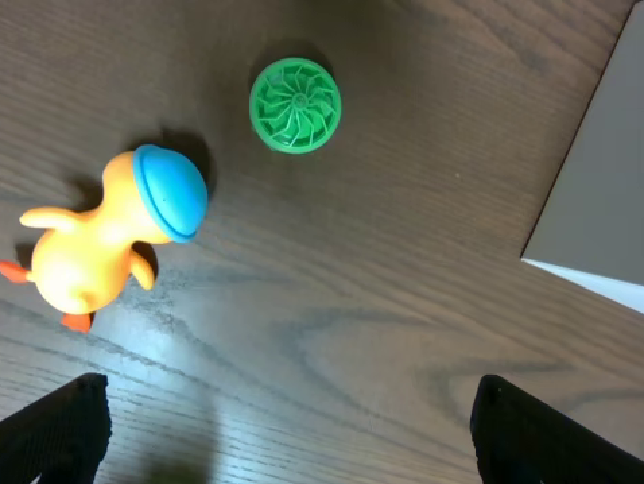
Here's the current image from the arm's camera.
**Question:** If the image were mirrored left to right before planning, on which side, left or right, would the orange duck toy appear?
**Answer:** right

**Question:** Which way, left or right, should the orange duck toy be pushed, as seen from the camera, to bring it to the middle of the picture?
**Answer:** right

